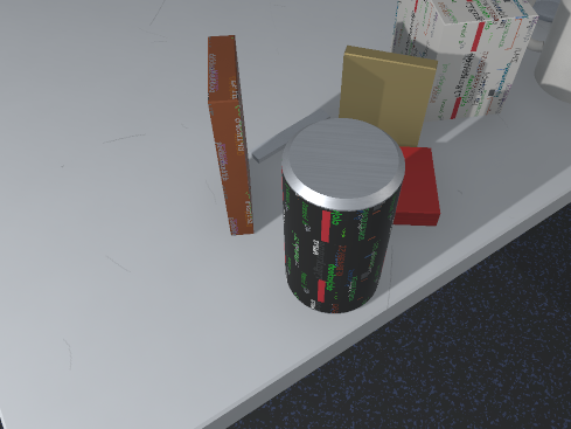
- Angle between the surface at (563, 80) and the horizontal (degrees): 88
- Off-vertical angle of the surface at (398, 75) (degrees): 0
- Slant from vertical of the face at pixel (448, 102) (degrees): 0
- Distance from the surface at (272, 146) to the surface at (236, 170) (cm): 11.2
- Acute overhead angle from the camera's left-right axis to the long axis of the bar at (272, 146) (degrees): 40
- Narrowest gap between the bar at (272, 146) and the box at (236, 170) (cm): 1.2
